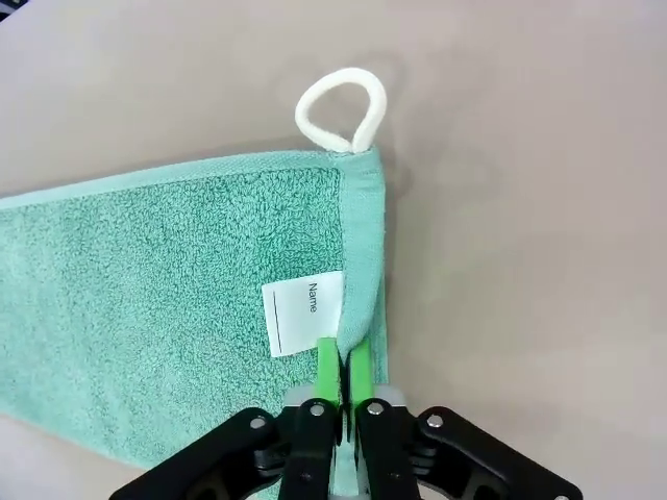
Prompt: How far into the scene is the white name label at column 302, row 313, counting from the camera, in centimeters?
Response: 14.0 centimeters

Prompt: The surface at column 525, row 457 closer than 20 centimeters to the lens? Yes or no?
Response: yes

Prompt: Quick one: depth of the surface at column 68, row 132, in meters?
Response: 0.163 meters

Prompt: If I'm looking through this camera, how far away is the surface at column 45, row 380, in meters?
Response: 0.202 meters

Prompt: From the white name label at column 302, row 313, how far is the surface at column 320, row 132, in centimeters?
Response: 6.8 centimeters

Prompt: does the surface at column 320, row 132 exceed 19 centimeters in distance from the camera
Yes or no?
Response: no

